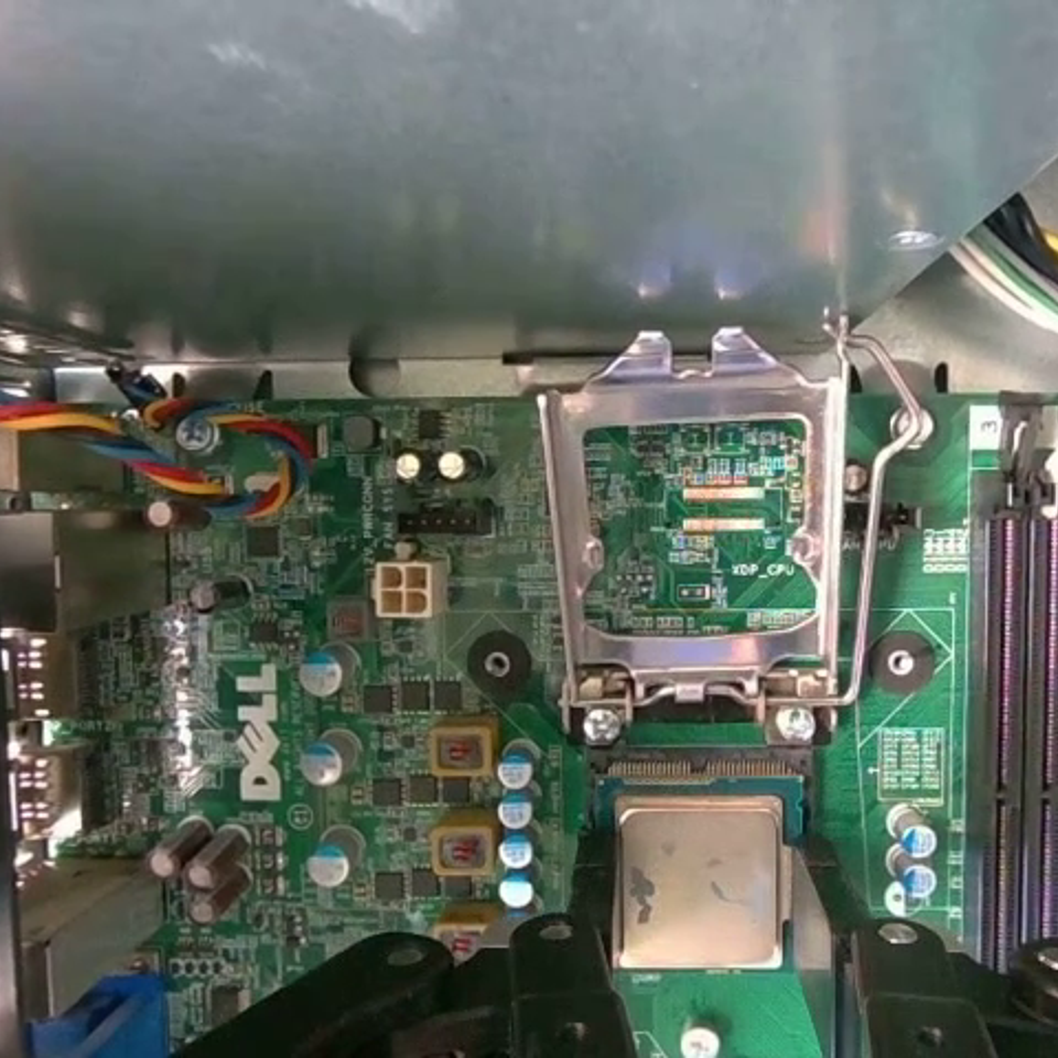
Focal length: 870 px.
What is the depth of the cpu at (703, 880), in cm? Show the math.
True size ~ 3.2 cm
Edge pixels: (703, 796), (703, 968)
Apparent size = 968 - 796 = 172 px
Distance = focal length * true size / apparent size = 870 * 3.2 / 172 = 16.2 cm
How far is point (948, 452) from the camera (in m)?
0.16
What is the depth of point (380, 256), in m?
0.10
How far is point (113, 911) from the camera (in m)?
0.15
